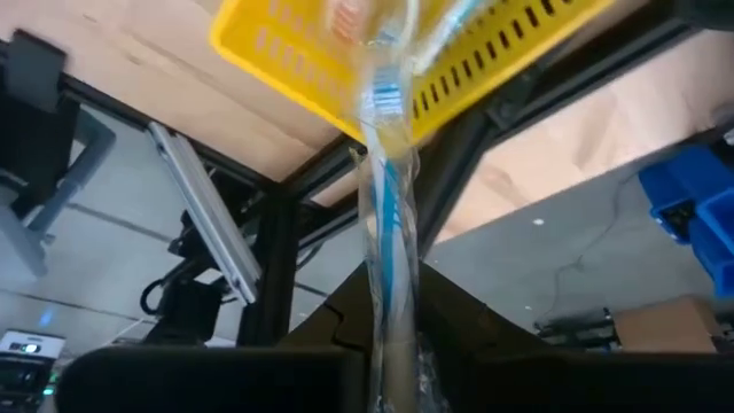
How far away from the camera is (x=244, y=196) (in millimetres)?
333

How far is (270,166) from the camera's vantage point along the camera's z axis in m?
0.32

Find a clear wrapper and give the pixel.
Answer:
[384,196]

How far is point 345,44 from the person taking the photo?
0.648ft

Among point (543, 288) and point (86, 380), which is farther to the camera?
point (543, 288)

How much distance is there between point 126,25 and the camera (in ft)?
0.70

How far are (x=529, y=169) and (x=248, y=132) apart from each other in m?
0.23

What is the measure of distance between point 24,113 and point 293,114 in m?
0.18

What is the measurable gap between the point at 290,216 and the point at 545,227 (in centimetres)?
142.7

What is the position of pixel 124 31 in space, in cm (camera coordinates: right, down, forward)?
(-14.0, -10.4, 21.7)

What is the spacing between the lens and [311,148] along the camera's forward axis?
0.978 ft

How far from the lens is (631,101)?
0.25 metres

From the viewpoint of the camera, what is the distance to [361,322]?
6.8 centimetres

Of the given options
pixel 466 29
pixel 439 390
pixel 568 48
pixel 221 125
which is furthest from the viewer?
pixel 221 125

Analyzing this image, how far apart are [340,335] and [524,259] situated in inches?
72.53

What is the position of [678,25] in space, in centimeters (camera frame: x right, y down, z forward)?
(16.7, -9.7, 19.6)

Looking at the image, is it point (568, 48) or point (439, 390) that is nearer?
point (439, 390)

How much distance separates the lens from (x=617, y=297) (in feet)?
6.91
